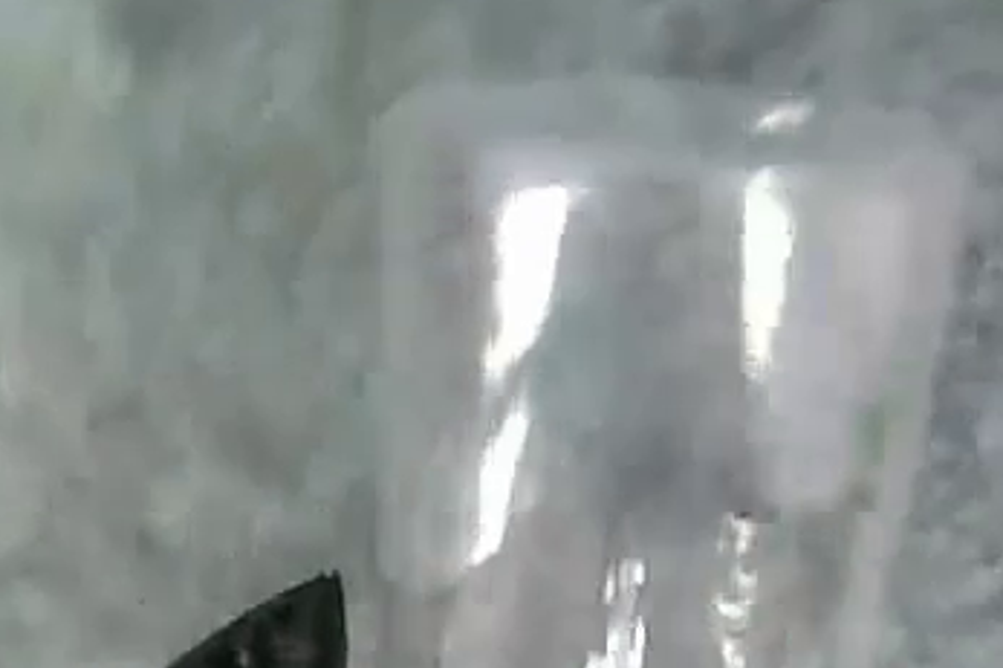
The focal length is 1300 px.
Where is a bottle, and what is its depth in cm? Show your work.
Location: (663, 296)
Opposite edges: (383, 594), (877, 603)
Span in pixels = sqrt((877 - 383)^2 + (603 - 594)^2) = 494 px
Real span ≈ 5.2 cm
Distance from the camera = focal length * real span / span in pixels = 1300 * 5.2 / 494 = 13.7 cm
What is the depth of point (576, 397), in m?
0.13
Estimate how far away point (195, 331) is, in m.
0.13
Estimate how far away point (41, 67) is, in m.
0.12
